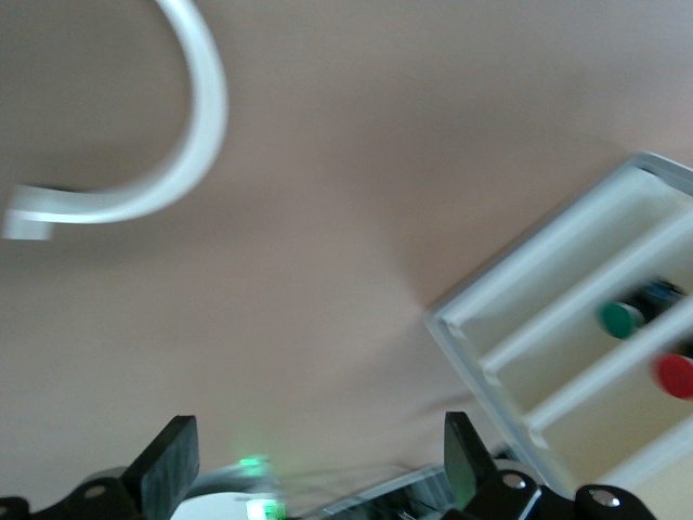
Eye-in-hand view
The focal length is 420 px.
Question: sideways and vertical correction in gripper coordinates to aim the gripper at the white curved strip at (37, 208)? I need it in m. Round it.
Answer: 0.18 left, then 0.09 up

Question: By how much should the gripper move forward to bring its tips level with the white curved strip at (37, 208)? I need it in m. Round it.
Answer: 0.10

